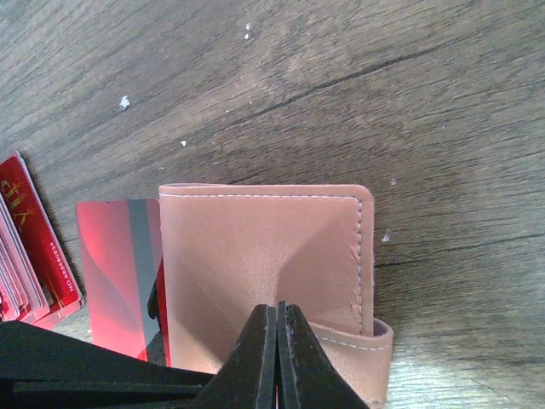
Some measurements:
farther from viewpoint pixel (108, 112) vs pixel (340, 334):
pixel (108, 112)
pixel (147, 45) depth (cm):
13.3
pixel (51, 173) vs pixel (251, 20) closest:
pixel (251, 20)
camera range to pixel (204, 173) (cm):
13.0
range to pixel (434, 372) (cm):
10.4
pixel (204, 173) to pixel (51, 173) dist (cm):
9.3
